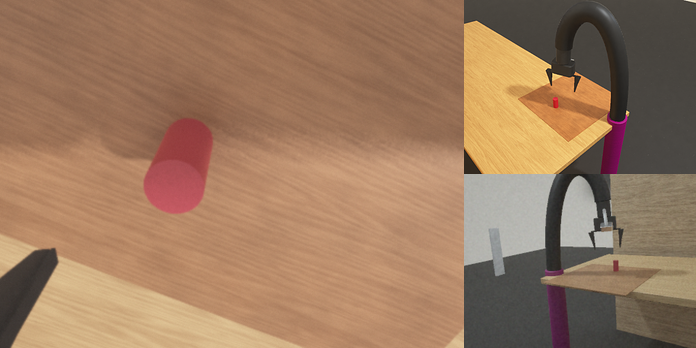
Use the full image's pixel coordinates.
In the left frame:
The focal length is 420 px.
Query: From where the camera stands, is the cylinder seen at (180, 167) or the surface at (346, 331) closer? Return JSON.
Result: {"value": "cylinder seen at (180, 167)"}
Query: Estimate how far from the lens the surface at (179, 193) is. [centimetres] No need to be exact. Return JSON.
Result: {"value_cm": 17}
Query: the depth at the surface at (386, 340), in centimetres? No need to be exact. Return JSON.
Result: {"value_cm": 27}
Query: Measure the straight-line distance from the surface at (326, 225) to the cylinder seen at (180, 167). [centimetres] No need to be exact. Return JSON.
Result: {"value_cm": 10}
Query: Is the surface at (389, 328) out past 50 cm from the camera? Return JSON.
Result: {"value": false}
